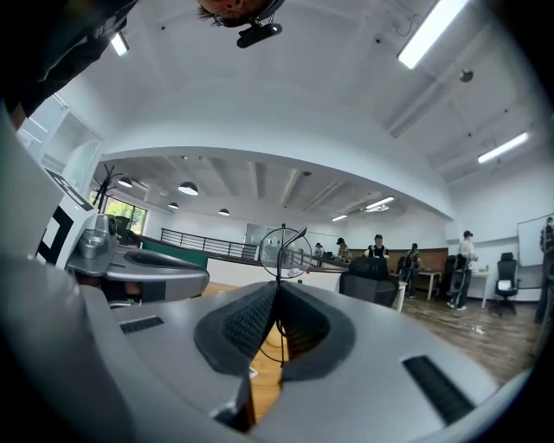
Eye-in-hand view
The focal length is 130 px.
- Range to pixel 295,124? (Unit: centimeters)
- 149.2 cm.
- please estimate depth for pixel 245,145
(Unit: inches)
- 52.7 in.
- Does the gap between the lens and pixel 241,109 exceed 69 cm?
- Yep.
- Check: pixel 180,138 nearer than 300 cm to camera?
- Yep.
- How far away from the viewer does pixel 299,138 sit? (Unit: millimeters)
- 1459 mm.
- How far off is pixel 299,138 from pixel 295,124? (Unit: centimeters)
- 25.0 cm.
